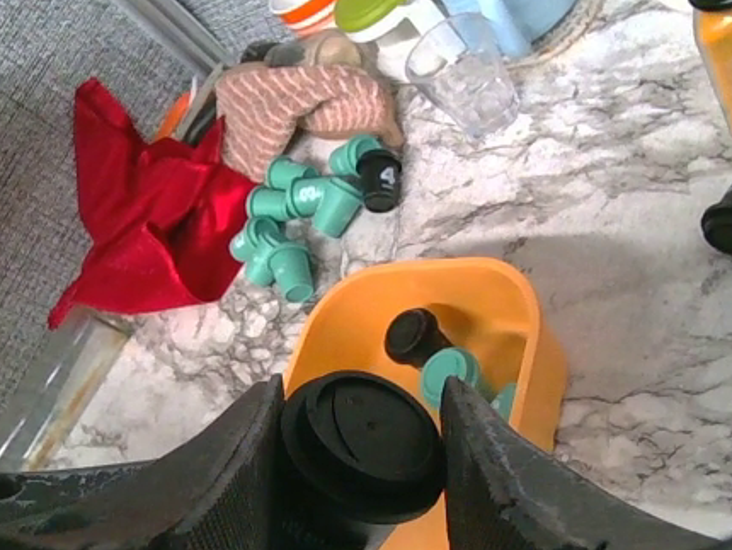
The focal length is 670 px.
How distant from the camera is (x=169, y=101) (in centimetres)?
89.5

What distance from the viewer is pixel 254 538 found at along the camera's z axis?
0.105 m

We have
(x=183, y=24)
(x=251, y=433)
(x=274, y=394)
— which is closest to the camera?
(x=251, y=433)

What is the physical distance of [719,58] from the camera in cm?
32.5

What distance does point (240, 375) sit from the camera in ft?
1.789

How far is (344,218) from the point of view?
0.540 metres

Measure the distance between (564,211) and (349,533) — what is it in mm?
336

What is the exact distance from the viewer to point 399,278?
398 millimetres

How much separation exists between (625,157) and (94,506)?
15.76 inches

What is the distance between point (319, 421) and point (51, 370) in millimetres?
640

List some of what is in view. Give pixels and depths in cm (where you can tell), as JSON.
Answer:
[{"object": "clear glass", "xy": [460, 68]}, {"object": "basket", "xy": [508, 292], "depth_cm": 35.5}, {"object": "black capsule", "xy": [412, 332], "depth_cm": 38.7}]

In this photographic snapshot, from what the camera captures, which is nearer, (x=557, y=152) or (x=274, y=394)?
(x=274, y=394)

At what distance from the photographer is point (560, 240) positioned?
414 mm

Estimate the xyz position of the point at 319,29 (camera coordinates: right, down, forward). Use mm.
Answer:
(-44, -233, 652)

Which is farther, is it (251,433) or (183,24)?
(183,24)

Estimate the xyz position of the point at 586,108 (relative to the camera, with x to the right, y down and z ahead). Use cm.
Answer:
(14.9, -11.2, 45.5)

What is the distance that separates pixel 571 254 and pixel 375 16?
0.261 metres

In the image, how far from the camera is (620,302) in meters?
0.367
